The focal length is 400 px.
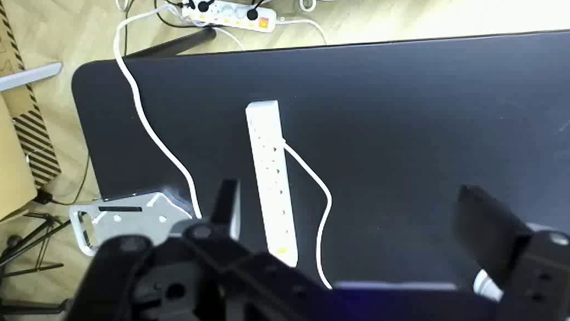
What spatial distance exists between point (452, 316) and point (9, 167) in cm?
176.4

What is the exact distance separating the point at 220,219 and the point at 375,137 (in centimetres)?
59.9

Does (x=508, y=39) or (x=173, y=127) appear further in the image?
(x=173, y=127)

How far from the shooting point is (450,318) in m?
0.089

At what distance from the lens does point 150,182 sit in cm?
79.6

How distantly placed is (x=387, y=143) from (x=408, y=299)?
2.051 feet

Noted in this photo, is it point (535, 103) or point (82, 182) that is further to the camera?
point (82, 182)

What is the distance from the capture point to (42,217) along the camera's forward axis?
70.87 inches

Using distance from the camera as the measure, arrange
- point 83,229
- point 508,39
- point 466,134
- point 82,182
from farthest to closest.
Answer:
1. point 82,182
2. point 83,229
3. point 466,134
4. point 508,39

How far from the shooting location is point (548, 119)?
64.7 cm

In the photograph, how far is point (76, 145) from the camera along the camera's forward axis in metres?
1.636

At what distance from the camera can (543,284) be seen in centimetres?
9.1

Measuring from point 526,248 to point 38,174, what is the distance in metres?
1.870

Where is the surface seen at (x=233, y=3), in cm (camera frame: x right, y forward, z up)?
(-16.4, 128.0, 50.2)

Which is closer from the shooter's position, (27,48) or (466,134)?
(466,134)

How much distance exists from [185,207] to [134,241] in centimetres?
71.7

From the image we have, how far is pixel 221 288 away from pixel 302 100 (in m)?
0.606

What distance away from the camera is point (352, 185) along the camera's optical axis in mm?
741

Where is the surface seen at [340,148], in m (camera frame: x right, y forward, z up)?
(0.097, 0.714, 0.022)

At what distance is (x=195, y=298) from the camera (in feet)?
0.383

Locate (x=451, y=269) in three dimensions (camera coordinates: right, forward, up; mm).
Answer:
(317, 783, -208)

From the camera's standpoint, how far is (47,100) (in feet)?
5.167

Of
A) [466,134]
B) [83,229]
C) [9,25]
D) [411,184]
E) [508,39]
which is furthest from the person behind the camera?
[9,25]
